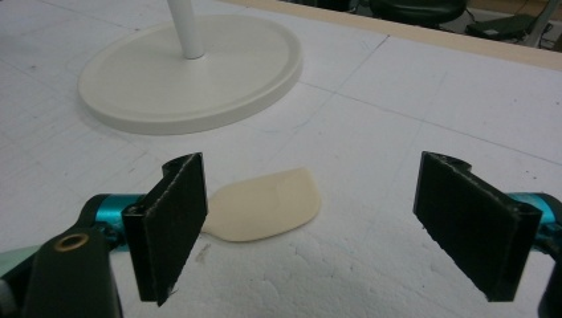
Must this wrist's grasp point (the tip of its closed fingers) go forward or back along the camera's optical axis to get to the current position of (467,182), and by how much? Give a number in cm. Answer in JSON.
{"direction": "back", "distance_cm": 3.6}

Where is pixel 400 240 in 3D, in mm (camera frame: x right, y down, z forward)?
(63, 42, 150)

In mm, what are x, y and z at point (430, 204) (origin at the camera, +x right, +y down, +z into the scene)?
(49, 15, 93)

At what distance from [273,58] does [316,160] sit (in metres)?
0.120

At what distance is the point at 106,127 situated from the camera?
0.720 ft

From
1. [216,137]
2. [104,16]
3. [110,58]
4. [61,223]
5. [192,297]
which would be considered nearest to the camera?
[192,297]

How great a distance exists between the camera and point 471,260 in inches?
2.99

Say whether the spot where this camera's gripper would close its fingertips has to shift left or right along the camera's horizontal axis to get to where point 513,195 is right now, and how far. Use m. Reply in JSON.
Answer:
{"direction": "right", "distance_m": 0.053}

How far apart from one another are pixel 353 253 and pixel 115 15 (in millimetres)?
444

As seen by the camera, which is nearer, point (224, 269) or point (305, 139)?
point (224, 269)

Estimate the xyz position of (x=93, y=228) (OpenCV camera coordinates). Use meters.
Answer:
(-0.042, 0.015, 0.064)

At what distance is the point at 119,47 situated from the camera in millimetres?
292

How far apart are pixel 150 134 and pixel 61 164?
61 mm

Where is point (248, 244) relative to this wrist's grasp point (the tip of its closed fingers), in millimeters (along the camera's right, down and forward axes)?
(-26, 37, 40)

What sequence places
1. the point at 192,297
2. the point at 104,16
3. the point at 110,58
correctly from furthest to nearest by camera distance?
the point at 104,16 > the point at 110,58 > the point at 192,297

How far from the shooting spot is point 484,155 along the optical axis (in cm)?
18.8

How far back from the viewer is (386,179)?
0.178 metres

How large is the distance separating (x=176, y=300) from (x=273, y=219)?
62 millimetres

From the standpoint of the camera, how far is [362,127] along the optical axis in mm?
211

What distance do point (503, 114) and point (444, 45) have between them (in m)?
0.118

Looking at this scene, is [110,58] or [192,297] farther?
[110,58]

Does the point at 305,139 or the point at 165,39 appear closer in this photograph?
the point at 305,139

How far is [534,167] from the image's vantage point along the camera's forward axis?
0.178m

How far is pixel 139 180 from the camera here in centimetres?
18.4

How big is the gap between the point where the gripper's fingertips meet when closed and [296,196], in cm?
6.1

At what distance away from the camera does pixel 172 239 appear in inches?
2.90

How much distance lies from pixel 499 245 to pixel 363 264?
0.083m
